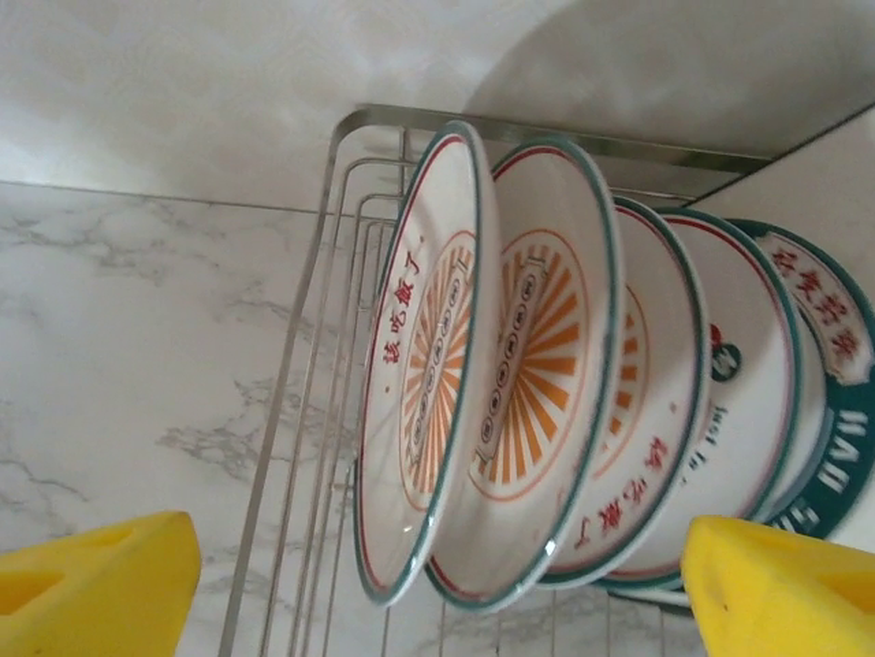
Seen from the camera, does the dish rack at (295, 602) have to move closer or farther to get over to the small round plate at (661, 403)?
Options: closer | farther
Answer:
closer
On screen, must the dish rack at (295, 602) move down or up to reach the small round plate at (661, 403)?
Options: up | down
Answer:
up
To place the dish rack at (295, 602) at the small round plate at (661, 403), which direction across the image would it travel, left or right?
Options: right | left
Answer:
right
